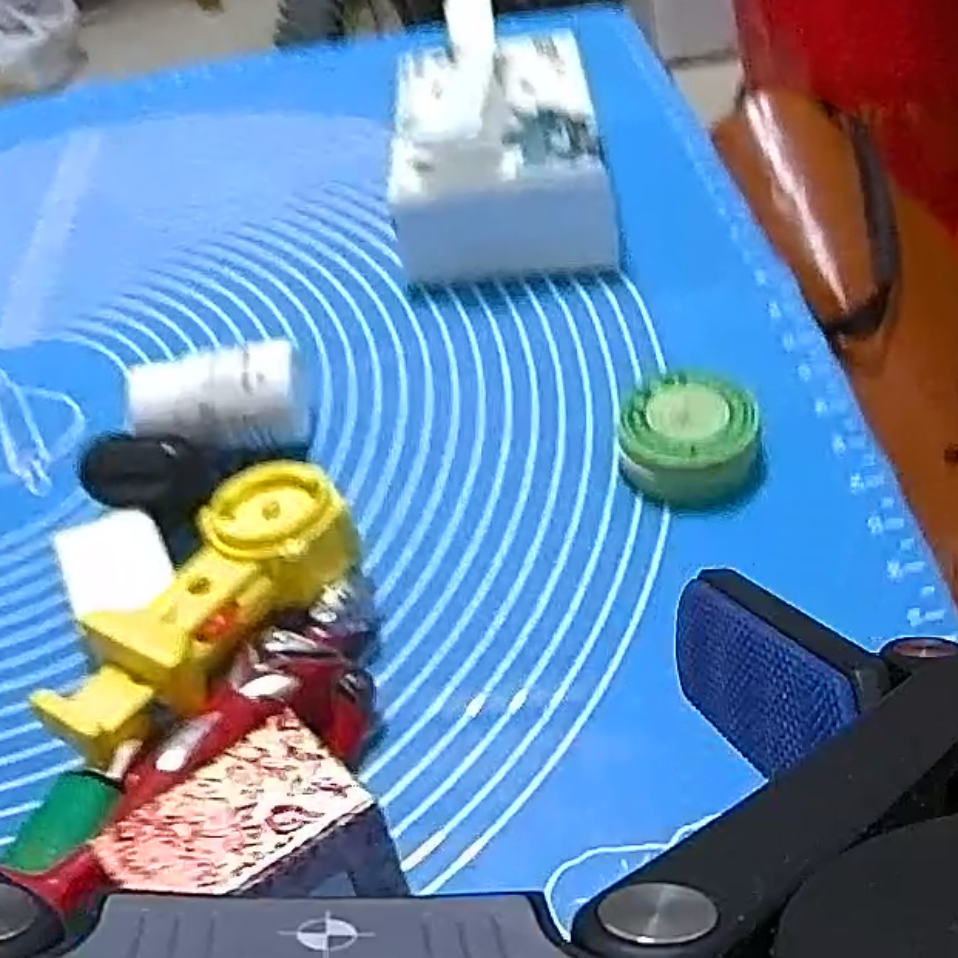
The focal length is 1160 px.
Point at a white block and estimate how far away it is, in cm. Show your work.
Location: (110, 565)
Opposite edges: (62, 581), (165, 547)
Size in the image = √((165 − 62)² + (581 − 547)²) = 108 px
Actual size ≈ 3.5 cm
Distance from the camera = focal length × actual size ÷ size in the image = 1160 × 3.5 ÷ 108 = 37.6 cm
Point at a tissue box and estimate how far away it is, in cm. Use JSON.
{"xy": [503, 172], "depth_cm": 44.6}
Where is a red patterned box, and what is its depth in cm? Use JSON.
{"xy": [233, 819], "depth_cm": 23.8}
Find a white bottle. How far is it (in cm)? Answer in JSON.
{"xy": [210, 380], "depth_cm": 40.2}
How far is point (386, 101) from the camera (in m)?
0.634
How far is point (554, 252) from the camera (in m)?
0.462
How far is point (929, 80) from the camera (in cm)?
98.7
